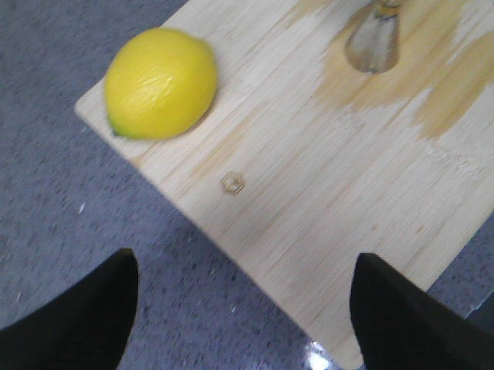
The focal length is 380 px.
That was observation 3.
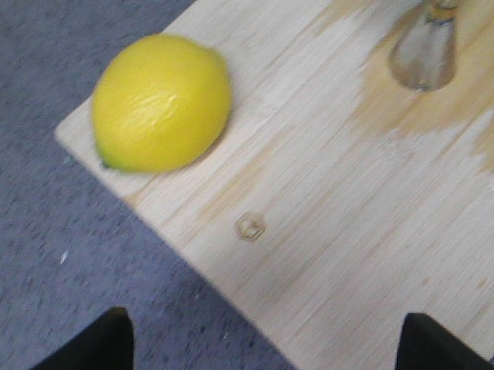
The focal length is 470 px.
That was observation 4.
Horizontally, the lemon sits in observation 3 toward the left.
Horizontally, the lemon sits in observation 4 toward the left.
